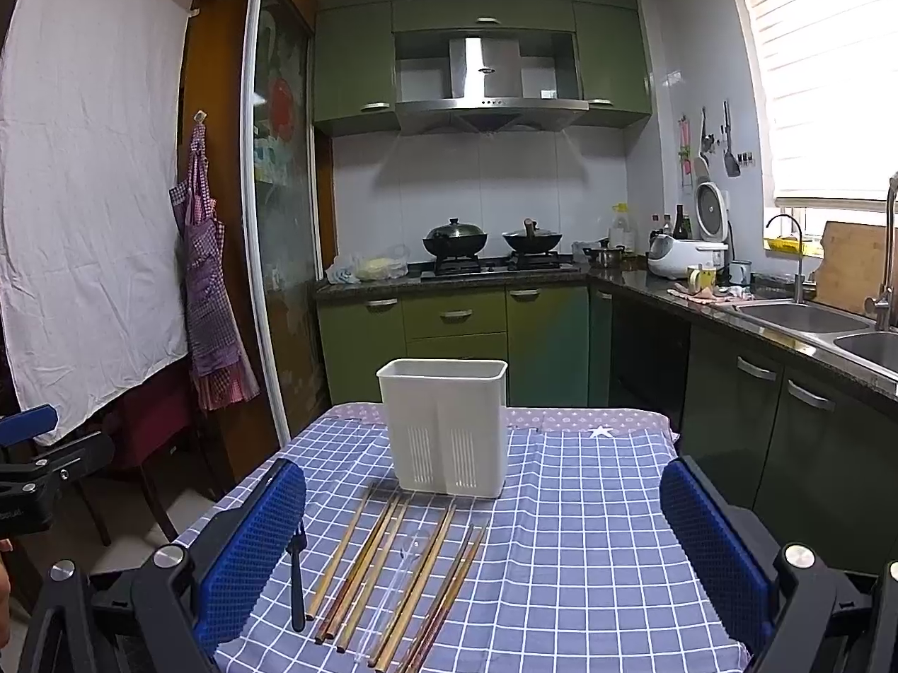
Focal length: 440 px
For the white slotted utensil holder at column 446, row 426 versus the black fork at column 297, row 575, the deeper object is the white slotted utensil holder.
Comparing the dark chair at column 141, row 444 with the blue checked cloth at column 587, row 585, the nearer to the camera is the blue checked cloth.
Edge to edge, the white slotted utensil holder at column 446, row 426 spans 0.14 m.
